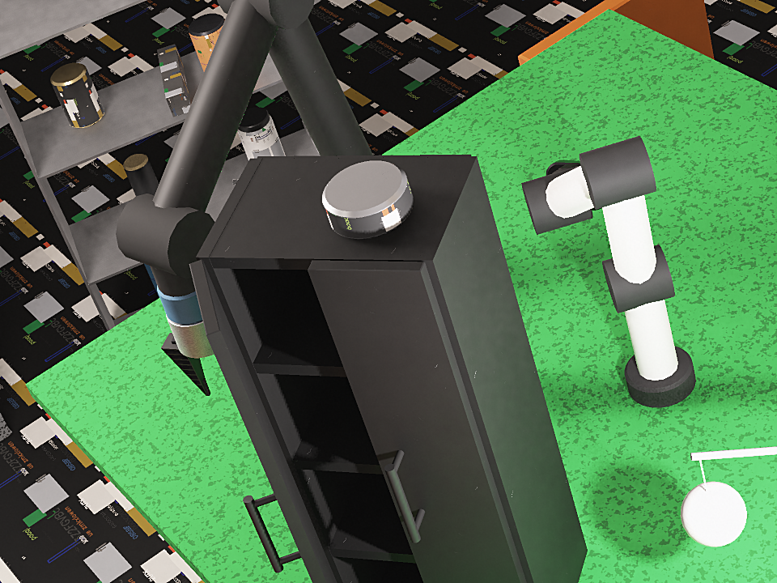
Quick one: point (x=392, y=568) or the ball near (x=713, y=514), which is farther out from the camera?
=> Point (x=392, y=568)
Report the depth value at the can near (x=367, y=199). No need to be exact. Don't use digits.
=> One hundred eighty-one centimetres
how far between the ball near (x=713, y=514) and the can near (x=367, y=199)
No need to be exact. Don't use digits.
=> Forty-eight centimetres
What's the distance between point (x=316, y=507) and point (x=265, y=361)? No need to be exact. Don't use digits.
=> Twenty-three centimetres
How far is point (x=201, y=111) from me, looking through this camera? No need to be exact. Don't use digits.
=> Two hundred twenty-six centimetres
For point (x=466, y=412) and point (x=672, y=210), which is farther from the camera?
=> Point (x=672, y=210)
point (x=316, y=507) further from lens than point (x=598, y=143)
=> Nope
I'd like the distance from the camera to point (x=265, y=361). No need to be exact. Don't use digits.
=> One hundred ninety-five centimetres
